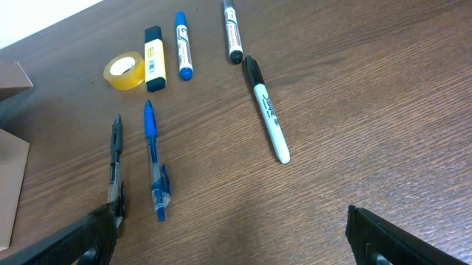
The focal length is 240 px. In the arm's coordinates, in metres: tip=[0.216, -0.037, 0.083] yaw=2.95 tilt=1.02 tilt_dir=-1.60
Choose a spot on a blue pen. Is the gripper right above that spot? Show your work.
Blue pen: pixel (159, 177)
Spot straight below the gripper: (267, 248)
Gap right in the image ≈ -0.093 m
Gap up in the image ≈ 0.060 m
Image right, in the arm's axes = (cos(yaw), sin(yaw)) = (cos(2.95), sin(2.95)) = (-0.982, 0.190)
Image up, in the arm's axes = (-sin(yaw), cos(yaw)) = (-0.190, -0.982)
Move = gap right * image right + gap up * image up = -0.093 * (-0.982, 0.190) + 0.060 * (-0.190, -0.982) = (0.080, -0.077) m
Goal = tip + move = (0.216, -0.037) + (0.080, -0.077) = (0.296, -0.114) m
Distance to move = sqrt(0.080^2 + (-0.077)^2) = 0.111 m
Lined up (within 0.02 m)? 0.111 >= 0.02, so no
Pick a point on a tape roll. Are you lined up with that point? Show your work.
Tape roll: pixel (123, 72)
Spot straight below the gripper: (267, 248)
Gap right in the image ≈ -0.170 m
Gap up in the image ≈ 0.208 m
Image right, in the arm's axes = (cos(yaw), sin(yaw)) = (cos(2.95), sin(2.95)) = (-0.982, 0.190)
Image up, in the arm's axes = (-sin(yaw), cos(yaw)) = (-0.190, -0.982)
Move = gap right * image right + gap up * image up = -0.170 * (-0.982, 0.190) + 0.208 * (-0.190, -0.982) = (0.127, -0.237) m
Goal = tip + move = (0.216, -0.037) + (0.127, -0.237) = (0.343, -0.274) m
Distance to move = sqrt(0.127^2 + (-0.237)^2) = 0.269 m
Lined up (within 0.02 m)? 0.269 >= 0.02, so no
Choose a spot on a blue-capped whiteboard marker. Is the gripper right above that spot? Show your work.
Blue-capped whiteboard marker: pixel (186, 68)
Spot straight below the gripper: (267, 248)
Gap right in the image ≈ -0.081 m
Gap up in the image ≈ 0.194 m
Image right, in the arm's axes = (cos(yaw), sin(yaw)) = (cos(2.95), sin(2.95)) = (-0.982, 0.190)
Image up, in the arm's axes = (-sin(yaw), cos(yaw)) = (-0.190, -0.982)
Move = gap right * image right + gap up * image up = -0.081 * (-0.982, 0.190) + 0.194 * (-0.190, -0.982) = (0.043, -0.206) m
Goal = tip + move = (0.216, -0.037) + (0.043, -0.206) = (0.259, -0.243) m
Distance to move = sqrt(0.043^2 + (-0.206)^2) = 0.210 m
Lined up (within 0.02 m)? 0.210 >= 0.02, so no
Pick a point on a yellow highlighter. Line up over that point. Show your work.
Yellow highlighter: pixel (155, 73)
Spot straight below the gripper: (267, 248)
Gap right in the image ≈ -0.121 m
Gap up in the image ≈ 0.195 m
Image right, in the arm's axes = (cos(yaw), sin(yaw)) = (cos(2.95), sin(2.95)) = (-0.982, 0.190)
Image up, in the arm's axes = (-sin(yaw), cos(yaw)) = (-0.190, -0.982)
Move = gap right * image right + gap up * image up = -0.121 * (-0.982, 0.190) + 0.195 * (-0.190, -0.982) = (0.082, -0.214) m
Goal = tip + move = (0.216, -0.037) + (0.082, -0.214) = (0.298, -0.251) m
Distance to move = sqrt(0.082^2 + (-0.214)^2) = 0.229 m
Lined up already (within 0.02 m)? 0.229 >= 0.02, so no
